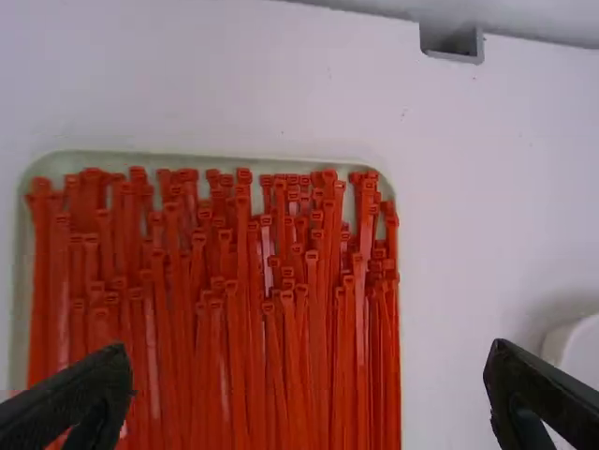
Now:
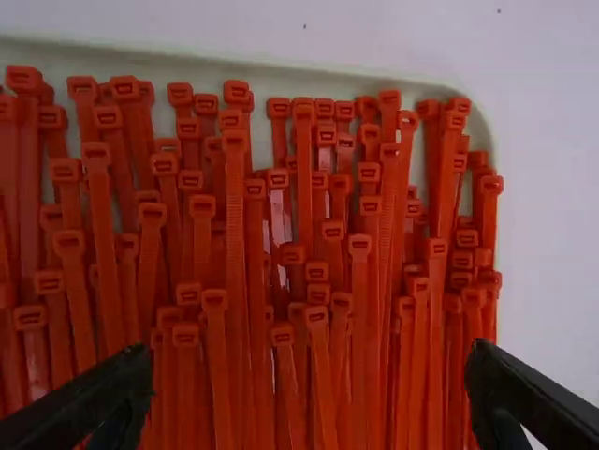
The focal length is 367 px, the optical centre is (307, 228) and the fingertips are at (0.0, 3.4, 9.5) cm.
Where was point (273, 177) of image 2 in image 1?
[263, 219]
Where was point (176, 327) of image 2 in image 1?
[210, 300]
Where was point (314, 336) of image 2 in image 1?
[286, 308]
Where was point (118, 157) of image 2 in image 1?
[181, 210]
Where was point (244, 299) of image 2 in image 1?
[247, 286]
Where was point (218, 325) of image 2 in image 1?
[233, 300]
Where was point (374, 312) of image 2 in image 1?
[321, 295]
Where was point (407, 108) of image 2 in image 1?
[341, 178]
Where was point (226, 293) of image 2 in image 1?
[238, 283]
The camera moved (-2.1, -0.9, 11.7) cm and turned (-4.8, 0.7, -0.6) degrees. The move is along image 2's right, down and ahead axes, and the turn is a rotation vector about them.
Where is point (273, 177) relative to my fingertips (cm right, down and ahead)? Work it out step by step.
Same point in image 1: (263, 219)
Lens distortion: small, but there's too little parallax to triangulate reliably
Estimated depth ≈ 14.6 cm
Right of the camera = (x − centre x) × depth ÷ focal length = (273 − 307) × 14.6 ÷ 367 = -1.4 cm
Down from the camera = (y − centre y) × depth ÷ focal length = (177 − 228) × 14.6 ÷ 367 = -2.0 cm
From the fingertips = (right, down, depth) − fingertips = (-1.4, -2.0, 14.6) − (0.0, 3.4, 9.5) = (-1.4, -5.4, 5.1) cm
Between the fingers? no
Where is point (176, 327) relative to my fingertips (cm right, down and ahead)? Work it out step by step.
Same point in image 1: (210, 300)
Lens distortion: small
Without the rotation = (210, 300) rotated by (4.8, -0.7, 0.6) degrees = (206, 268)
Disparity in y = 268 − 327 = -59 px
Pixels from centre = 268 − 228 = 40 px
Depth = (focal length × move down − pixels from centre × move ahead) ÷ disparity = (367 × (-0.9) − 40 × 11.7) ÷ (-59) = (-330.3 − 468) ÷ (-59) = -798.3 ÷ (-59) = 13.5 cm
Right of the camera = (x − centre x) × depth ÷ focal length = (176 − 307) × 13.5 ÷ 367 = -4.8 cm
Down from the camera = (y − centre y) × depth ÷ focal length = (327 − 228) × 13.5 ÷ 367 = 3.6 cm
From the fingertips = (right, down, depth) − fingertips = (-4.8, 3.6, 13.5) − (0.0, 3.4, 9.5) = (-4.8, 0.2, 4.0) cm
Between the fingers? no
